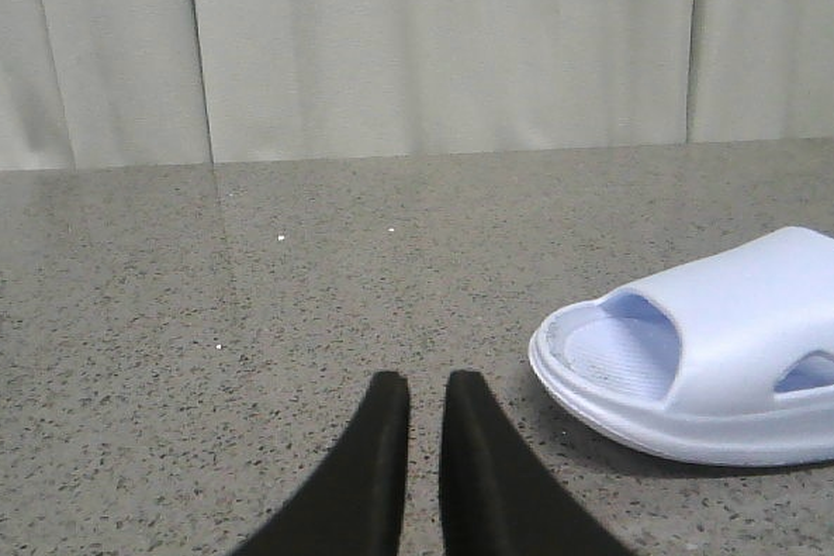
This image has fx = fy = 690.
* **remaining end effector advance to the slipper at (729, 358) (millimeters):** 104
* **the slipper at (729, 358) lateral side relative to the gripper:** right
